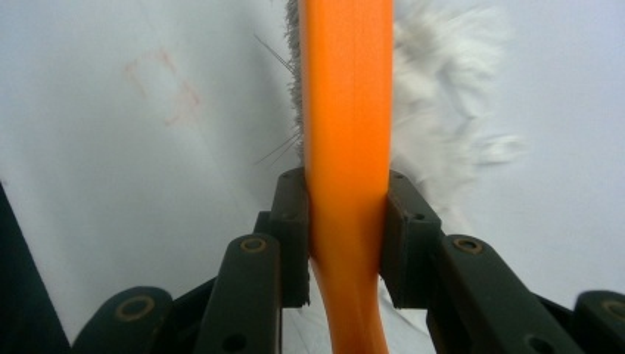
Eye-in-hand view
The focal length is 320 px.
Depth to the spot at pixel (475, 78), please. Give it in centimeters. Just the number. 20.5
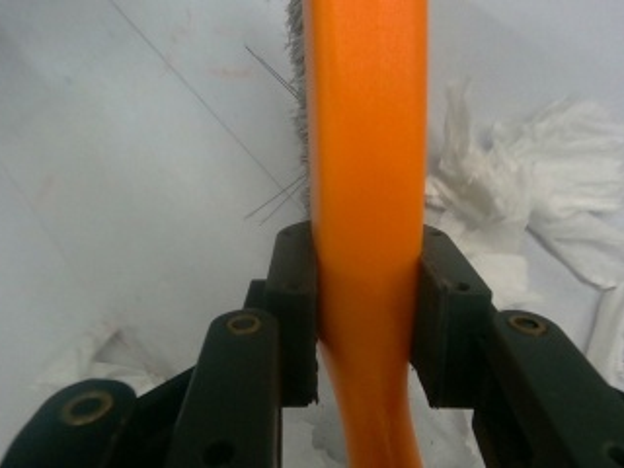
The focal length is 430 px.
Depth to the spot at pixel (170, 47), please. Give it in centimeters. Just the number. 20.8
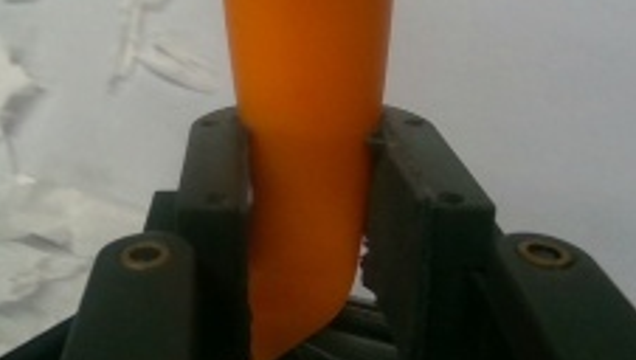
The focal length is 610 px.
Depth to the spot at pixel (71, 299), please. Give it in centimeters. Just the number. 23.2
